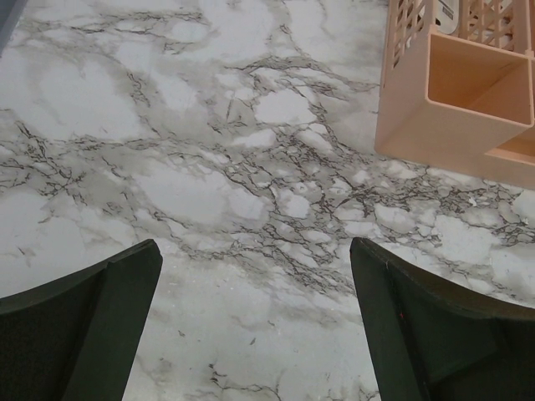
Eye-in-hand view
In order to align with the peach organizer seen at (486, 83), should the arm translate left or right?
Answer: right
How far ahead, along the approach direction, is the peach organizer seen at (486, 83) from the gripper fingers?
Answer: 7.0 inches
